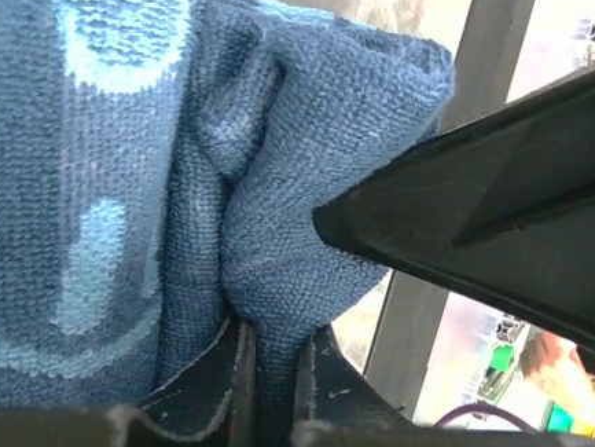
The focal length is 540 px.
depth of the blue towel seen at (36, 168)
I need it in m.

0.084

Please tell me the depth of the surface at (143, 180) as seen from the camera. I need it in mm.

101

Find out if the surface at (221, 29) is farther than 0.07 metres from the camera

yes

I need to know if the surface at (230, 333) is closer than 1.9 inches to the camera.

no

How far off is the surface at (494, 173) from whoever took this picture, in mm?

114

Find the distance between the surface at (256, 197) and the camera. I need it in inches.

4.6

